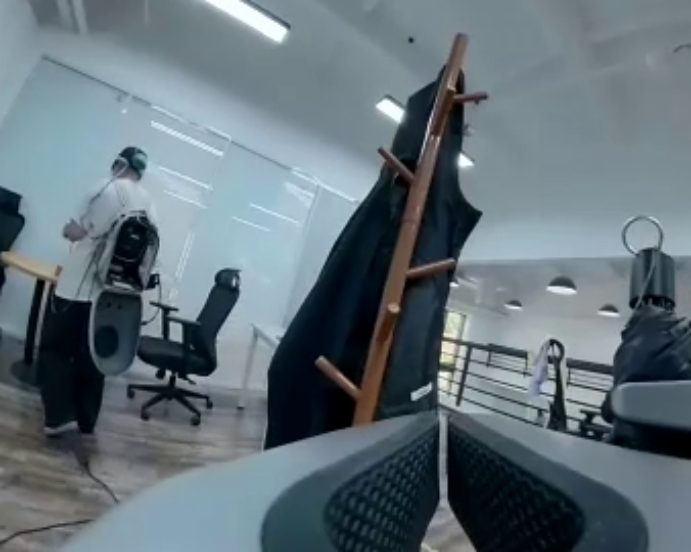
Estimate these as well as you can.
**Question:** please estimate depth for the spot at pixel (565, 491)
I need it in inches. Number only.
**Answer:** 2.0

**Question:** please estimate depth for the spot at pixel (311, 389)
I need it in inches. Number only.
**Answer:** 22.5

**Question:** please estimate depth for the spot at pixel (461, 469)
I need it in inches. Number only.
**Answer:** 3.6

**Question:** please estimate depth for the coat stand at (405, 272)
I need it in inches. Number only.
**Answer:** 20.5

